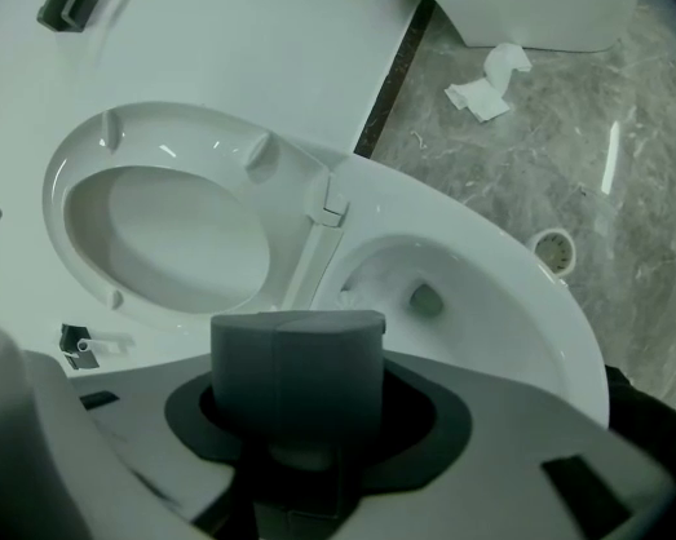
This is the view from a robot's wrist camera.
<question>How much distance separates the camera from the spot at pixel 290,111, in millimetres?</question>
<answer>439 millimetres.</answer>
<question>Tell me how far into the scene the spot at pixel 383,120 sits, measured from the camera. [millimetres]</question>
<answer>616 millimetres.</answer>
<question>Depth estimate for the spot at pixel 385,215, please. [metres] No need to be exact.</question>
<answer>0.22 metres.</answer>
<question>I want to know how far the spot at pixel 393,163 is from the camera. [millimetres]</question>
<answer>622 millimetres.</answer>
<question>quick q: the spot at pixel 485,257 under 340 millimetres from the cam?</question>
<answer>Yep.</answer>
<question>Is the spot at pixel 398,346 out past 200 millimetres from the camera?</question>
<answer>Yep.</answer>
